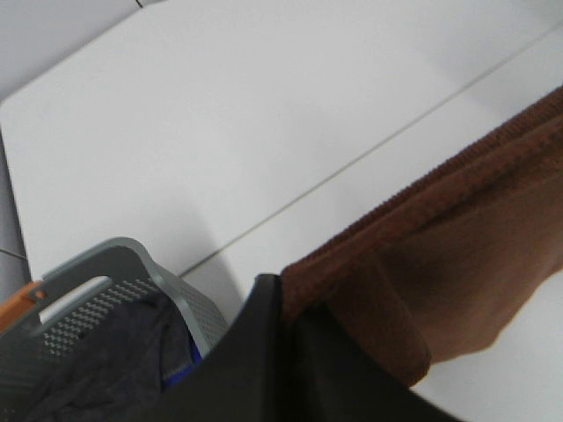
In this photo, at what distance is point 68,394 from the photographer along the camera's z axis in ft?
1.667

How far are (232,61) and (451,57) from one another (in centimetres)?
37.6

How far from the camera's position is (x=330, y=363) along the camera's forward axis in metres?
0.075

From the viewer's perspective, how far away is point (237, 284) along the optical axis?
60.6 centimetres

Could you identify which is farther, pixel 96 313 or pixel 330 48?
pixel 330 48

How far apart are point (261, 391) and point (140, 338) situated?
1.711ft

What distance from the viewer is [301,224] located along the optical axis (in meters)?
0.616

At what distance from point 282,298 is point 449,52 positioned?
66.3cm

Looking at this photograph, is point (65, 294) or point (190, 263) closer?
point (65, 294)

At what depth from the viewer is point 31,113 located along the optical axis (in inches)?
36.11

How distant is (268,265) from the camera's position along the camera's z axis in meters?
0.604

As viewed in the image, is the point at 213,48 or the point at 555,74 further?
the point at 213,48

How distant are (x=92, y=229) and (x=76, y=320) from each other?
0.213 metres

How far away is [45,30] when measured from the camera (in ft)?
3.023

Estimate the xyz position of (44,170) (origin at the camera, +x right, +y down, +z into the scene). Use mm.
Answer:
(-445, -40, 829)

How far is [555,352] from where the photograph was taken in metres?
0.461

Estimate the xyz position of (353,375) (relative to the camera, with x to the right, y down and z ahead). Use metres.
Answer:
(0.012, 0.030, 0.071)
